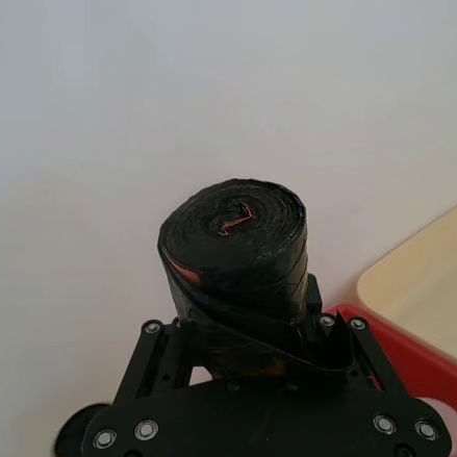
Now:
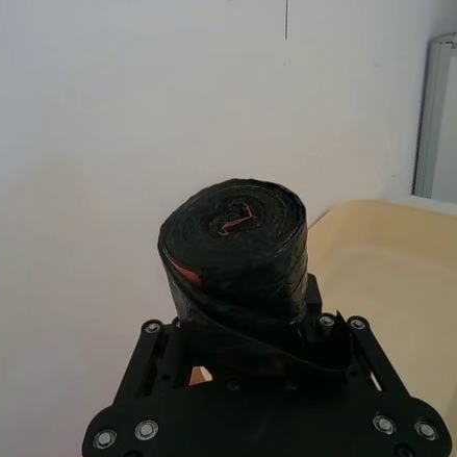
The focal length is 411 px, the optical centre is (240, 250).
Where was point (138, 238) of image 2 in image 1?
[343, 178]
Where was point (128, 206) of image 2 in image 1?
[341, 152]
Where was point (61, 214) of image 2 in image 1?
[302, 149]
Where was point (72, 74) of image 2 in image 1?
[324, 51]
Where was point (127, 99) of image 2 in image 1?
[353, 71]
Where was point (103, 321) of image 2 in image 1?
[312, 235]
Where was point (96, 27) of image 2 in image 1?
[342, 19]
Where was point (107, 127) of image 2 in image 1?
[338, 90]
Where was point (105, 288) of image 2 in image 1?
[317, 211]
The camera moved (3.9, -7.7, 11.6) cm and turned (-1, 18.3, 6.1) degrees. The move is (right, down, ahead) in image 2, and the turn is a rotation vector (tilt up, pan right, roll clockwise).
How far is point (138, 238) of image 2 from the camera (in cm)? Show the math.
Match in image 1: (343, 178)
Lens distortion: small
Without the rotation = (343, 178) rotated by (1, -18.3, -6.1) degrees = (202, 169)
Parallax in y = 169 - 238 = -69 px
Pixels from centre = 169 - 250 = -81 px
Depth = (focal length * move down - pixels from centre * move ahead) / parallax = (411 * (-7.7) - (-81) * 11.6) / (-69) = (-3164.7 - (-939.6)) / (-69) = -2225.1 / (-69) = 32.2 cm
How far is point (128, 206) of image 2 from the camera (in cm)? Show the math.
Match in image 1: (341, 152)
Lens distortion: small
Without the rotation = (341, 152) rotated by (1, -18.3, -6.1) degrees = (197, 144)
Parallax in x = 197 - 128 = 69 px
Pixels from centre = 197 - 240 = -43 px
Depth = (focal length * move right - pixels from centre * move ahead) / parallax = (411 * 3.9 - (-43) * 11.6) / 69 = (1602.9 - (-498.8)) / 69 = 2101.7 / 69 = 30.5 cm
